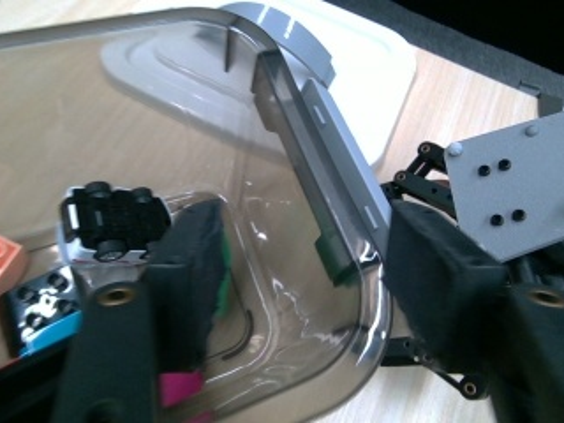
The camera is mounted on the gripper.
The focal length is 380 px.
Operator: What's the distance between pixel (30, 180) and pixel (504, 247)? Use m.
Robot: 0.267
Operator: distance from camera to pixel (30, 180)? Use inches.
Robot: 9.6
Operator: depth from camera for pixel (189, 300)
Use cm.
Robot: 7.2
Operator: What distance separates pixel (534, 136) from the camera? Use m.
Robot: 0.143
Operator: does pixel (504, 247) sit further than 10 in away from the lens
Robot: No.
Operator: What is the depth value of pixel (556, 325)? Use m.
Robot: 0.062
